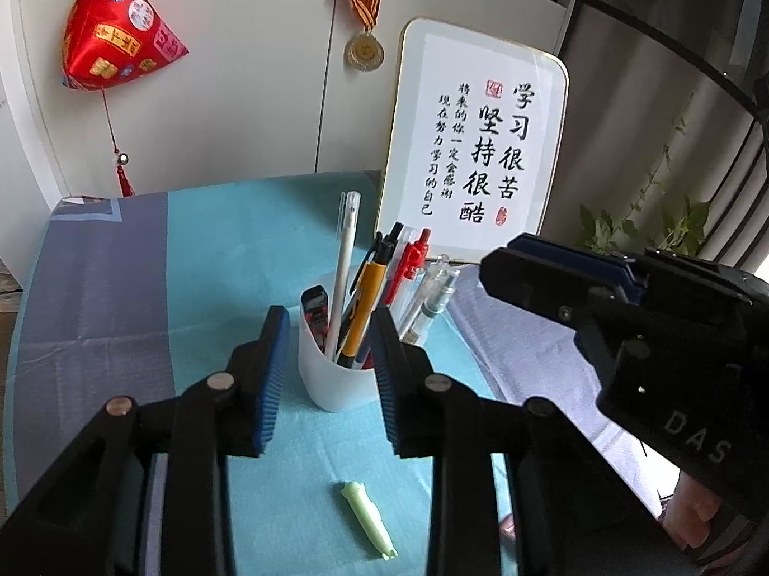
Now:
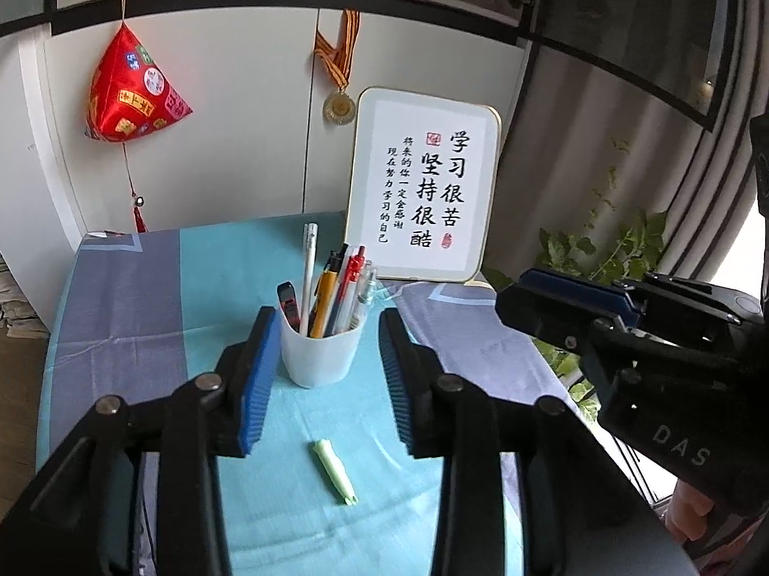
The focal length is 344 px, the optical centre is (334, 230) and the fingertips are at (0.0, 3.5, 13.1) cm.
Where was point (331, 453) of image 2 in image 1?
[365, 498]
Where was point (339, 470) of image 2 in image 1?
[374, 519]
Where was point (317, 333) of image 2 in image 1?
[352, 347]
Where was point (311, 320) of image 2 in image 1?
[343, 328]
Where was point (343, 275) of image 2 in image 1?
[395, 269]
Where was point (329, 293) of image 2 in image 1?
[373, 293]
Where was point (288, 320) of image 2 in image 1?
[313, 333]
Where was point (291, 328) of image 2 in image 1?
[315, 341]
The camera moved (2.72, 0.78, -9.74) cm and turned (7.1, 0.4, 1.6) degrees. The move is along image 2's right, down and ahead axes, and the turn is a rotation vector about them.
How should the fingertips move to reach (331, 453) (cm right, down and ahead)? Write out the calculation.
Match in image 1: (365, 498)
Lens distortion: too large to triangulate
Depth ≈ 25.1 cm
Right of the camera ≈ -0.2 cm
Down from the camera ≈ 19.2 cm
Offset = (right, down, depth) - fingertips = (-0.2, 19.2, 25.1) - (0.0, 3.5, 13.1) = (-0.2, 15.7, 12.0) cm
Would the fingertips close on that exact spot? no
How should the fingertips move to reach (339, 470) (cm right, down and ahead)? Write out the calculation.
Match in image 1: (374, 519)
Lens distortion: too large to triangulate
Depth ≈ 23.9 cm
Right of the camera ≈ 0.4 cm
Down from the camera ≈ 20.3 cm
Offset = (right, down, depth) - fingertips = (0.4, 20.3, 23.9) - (0.0, 3.5, 13.1) = (0.4, 16.8, 10.8) cm
Would the fingertips close on that exact spot? no
